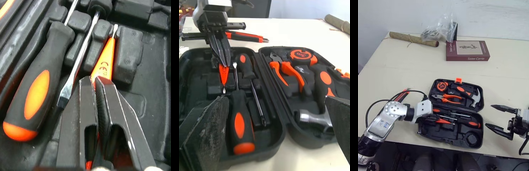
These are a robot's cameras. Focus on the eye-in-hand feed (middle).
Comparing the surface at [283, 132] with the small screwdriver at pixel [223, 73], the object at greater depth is the small screwdriver at pixel [223, 73].
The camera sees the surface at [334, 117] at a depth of 8.6 centimetres.
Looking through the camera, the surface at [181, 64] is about 25.3 centimetres away.
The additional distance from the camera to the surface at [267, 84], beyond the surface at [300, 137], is 6.1 centimetres.
